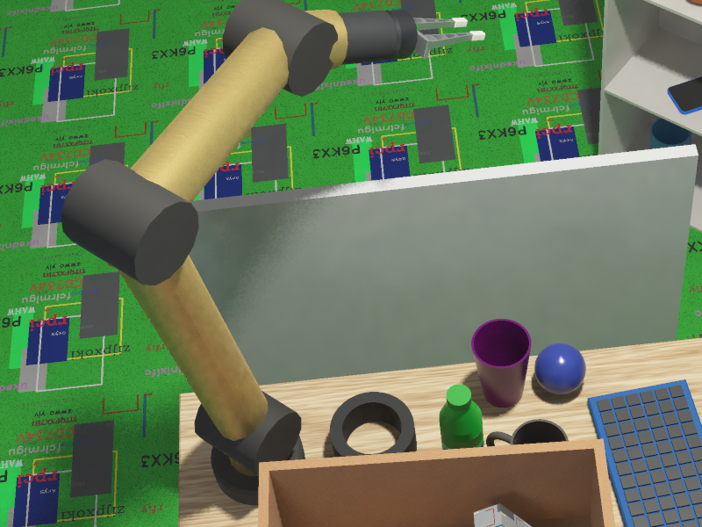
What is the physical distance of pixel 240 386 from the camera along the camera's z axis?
1754 millimetres

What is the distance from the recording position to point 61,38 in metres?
3.576

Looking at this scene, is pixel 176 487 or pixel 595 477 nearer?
pixel 595 477

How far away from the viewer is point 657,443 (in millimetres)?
1915

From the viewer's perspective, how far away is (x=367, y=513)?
1.861 m

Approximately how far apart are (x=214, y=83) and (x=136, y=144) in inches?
69.25

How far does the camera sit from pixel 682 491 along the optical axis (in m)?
1.872

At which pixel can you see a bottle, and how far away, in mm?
[461,420], 1826 mm

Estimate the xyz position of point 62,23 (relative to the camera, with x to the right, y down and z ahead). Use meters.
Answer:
(-0.683, -0.568, 3.606)

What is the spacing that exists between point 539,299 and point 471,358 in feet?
0.589

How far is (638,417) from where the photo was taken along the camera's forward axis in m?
1.942

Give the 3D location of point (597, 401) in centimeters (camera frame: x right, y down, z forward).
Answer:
(31.7, 17.8, 196.0)

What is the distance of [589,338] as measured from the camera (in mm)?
2397

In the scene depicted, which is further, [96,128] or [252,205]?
[96,128]

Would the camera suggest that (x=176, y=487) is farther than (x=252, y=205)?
Yes

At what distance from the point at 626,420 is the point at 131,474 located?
3.931ft

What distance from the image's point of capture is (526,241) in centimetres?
218.9

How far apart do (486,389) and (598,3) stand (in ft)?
5.659
